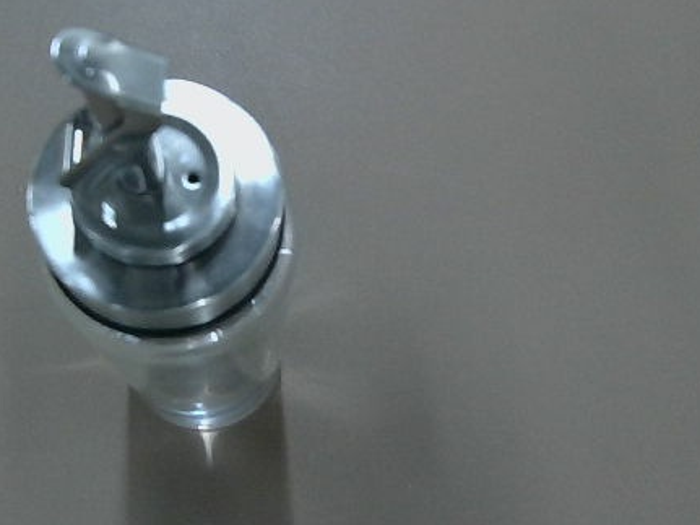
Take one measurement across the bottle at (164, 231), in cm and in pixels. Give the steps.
Physical span ≈ 5.5 cm
Edge pixels: (28, 215), (291, 247)
Span in the image = √((291 - 28)² + (247 - 215)²) = 265 px
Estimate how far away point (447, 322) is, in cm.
31.2
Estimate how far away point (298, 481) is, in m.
0.291
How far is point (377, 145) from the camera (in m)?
0.336
